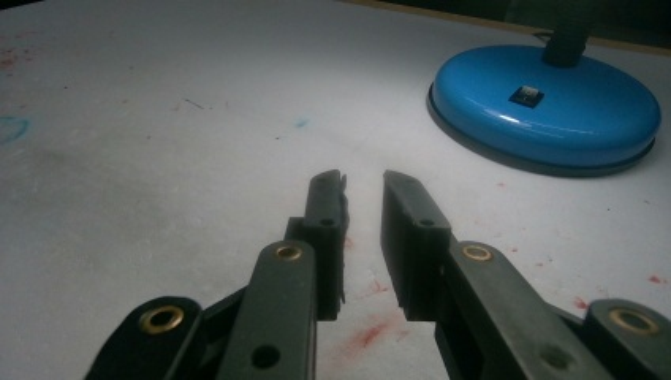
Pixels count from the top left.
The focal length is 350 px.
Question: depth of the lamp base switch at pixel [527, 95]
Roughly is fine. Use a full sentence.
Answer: Measured from the camera, the lamp base switch at pixel [527, 95] is 0.21 m away.

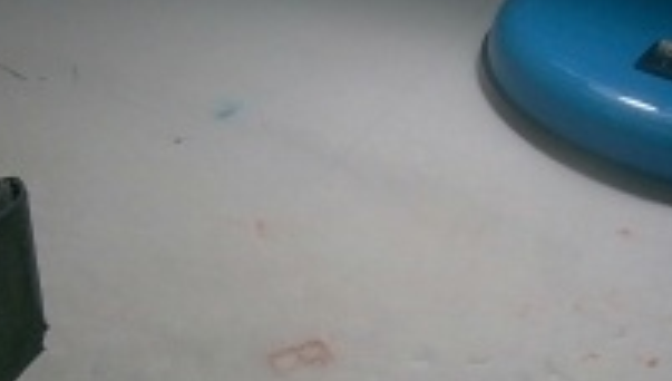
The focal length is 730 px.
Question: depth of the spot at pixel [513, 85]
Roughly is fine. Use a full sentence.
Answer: Measured from the camera, the spot at pixel [513, 85] is 0.24 m away.

